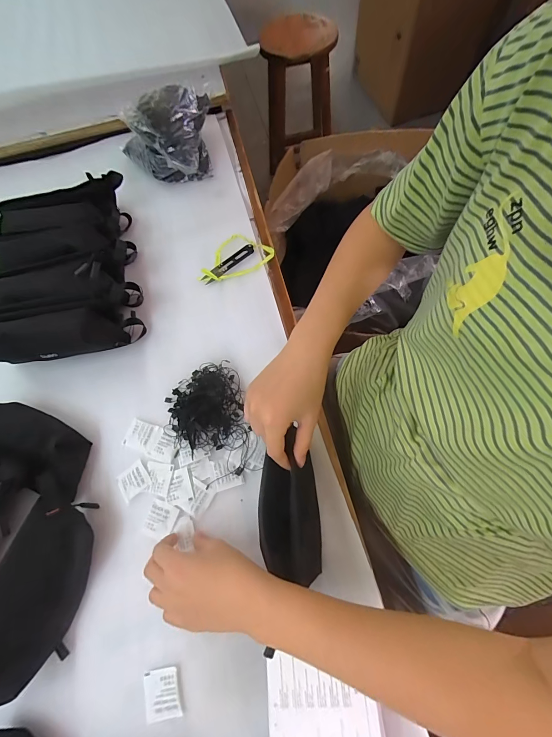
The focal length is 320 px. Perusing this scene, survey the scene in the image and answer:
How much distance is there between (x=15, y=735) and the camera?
1.052 feet

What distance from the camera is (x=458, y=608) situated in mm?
389

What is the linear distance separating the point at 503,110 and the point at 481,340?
0.500 feet

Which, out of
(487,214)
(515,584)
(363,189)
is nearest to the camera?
(487,214)

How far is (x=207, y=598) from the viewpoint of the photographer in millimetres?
288

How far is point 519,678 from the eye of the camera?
0.690 feet

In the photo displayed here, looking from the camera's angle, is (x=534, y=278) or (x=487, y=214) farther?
(x=487, y=214)

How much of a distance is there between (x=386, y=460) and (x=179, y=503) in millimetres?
259

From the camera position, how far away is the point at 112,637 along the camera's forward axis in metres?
0.357

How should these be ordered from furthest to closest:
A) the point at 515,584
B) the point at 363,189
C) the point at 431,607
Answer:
the point at 363,189 → the point at 431,607 → the point at 515,584

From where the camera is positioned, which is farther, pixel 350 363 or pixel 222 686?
pixel 350 363

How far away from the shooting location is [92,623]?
1.188 feet

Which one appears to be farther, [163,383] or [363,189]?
[363,189]

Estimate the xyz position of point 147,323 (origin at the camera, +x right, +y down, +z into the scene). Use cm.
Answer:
(-20.8, -7.2, 51.1)

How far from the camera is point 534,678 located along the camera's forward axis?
0.687 ft

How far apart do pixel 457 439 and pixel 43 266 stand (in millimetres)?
582

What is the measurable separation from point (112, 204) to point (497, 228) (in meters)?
0.548

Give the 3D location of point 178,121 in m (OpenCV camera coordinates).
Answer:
(-0.172, -0.433, 0.555)

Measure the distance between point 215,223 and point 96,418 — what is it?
0.397 meters

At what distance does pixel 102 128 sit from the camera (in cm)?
66.9

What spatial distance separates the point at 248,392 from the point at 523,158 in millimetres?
274

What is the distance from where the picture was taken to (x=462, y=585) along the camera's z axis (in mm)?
377

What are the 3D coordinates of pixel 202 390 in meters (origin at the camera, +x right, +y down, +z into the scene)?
(-0.097, 0.029, 0.416)
